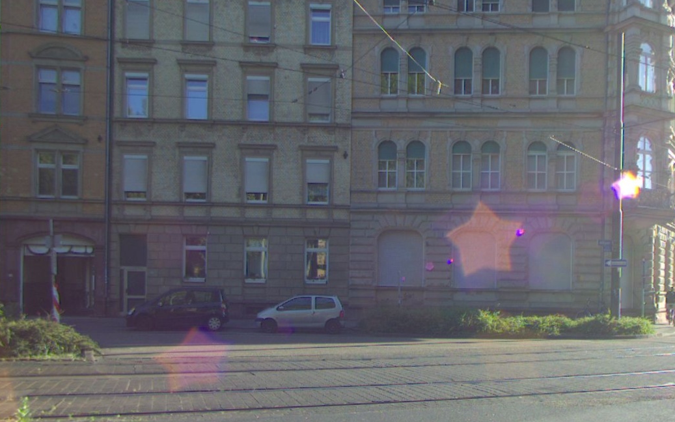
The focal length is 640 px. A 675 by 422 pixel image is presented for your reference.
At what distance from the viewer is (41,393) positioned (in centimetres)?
781

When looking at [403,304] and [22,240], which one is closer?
[403,304]

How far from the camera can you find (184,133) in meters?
30.2

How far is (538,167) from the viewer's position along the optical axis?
97.7 ft

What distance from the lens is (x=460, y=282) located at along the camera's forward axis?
95.8ft

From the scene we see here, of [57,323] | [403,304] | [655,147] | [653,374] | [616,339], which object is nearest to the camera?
[653,374]

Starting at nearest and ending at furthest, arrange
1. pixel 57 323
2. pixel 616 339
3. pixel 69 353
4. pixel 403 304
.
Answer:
pixel 69 353
pixel 57 323
pixel 616 339
pixel 403 304

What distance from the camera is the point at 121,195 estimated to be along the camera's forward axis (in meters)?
30.0

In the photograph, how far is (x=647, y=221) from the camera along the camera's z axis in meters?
29.7

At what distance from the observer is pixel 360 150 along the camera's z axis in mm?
30291

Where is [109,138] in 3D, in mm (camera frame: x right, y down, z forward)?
(-10328, -3088, 30292)

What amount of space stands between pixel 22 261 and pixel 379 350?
22.9 meters

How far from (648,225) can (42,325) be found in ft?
87.2

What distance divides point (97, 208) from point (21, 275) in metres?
4.79

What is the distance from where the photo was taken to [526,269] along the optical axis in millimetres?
29112

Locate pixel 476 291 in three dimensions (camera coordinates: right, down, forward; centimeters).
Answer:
(641, 354, 2910)

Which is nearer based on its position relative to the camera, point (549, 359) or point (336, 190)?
point (549, 359)

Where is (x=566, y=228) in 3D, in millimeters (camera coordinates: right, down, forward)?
(10529, 769, 28963)

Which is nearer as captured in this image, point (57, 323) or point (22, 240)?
point (57, 323)

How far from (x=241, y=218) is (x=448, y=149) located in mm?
10045

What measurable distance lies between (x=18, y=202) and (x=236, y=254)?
973 centimetres

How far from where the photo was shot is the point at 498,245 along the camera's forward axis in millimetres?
29088

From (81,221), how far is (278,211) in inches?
348
